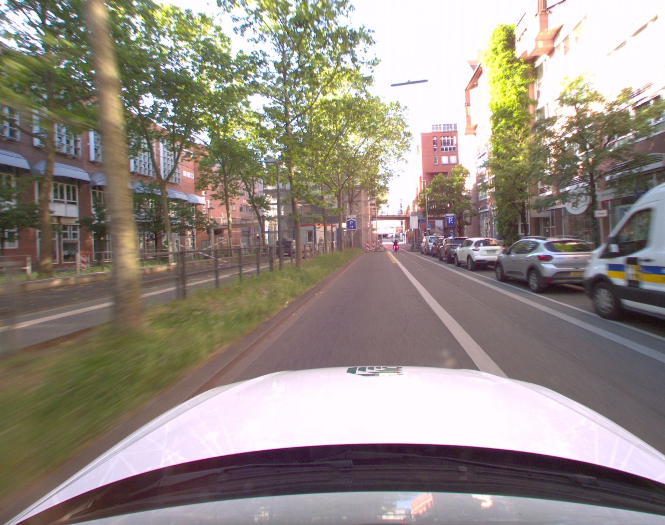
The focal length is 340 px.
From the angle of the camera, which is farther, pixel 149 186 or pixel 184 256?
pixel 149 186

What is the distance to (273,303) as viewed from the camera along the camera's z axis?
24.9ft

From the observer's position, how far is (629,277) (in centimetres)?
511

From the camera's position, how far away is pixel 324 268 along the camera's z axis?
1529 centimetres

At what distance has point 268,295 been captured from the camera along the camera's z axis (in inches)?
325

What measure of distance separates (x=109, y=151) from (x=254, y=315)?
333 cm

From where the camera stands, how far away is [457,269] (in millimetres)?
16509

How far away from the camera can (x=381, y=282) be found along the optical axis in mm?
12275

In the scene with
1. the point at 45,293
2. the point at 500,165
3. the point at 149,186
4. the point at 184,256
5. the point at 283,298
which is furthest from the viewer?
the point at 149,186

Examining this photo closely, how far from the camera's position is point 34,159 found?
31496mm

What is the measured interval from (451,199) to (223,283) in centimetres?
4158

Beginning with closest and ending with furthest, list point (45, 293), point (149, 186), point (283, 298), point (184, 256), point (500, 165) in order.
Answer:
1. point (184, 256)
2. point (283, 298)
3. point (45, 293)
4. point (500, 165)
5. point (149, 186)

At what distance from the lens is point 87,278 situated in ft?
52.2

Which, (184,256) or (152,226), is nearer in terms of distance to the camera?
(184,256)

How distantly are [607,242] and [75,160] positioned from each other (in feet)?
141

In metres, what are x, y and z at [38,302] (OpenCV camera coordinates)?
(-8.20, 1.07, 10.71)

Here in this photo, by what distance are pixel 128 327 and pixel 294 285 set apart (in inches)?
180

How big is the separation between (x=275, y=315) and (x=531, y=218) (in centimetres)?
2602

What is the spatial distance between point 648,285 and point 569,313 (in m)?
1.73

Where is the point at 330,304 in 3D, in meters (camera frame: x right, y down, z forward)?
(0.00, 0.99, 8.37)

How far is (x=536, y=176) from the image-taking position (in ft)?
54.9

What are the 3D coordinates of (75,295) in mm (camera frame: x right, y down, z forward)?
(-8134, 995, 12031)

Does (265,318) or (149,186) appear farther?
(149,186)
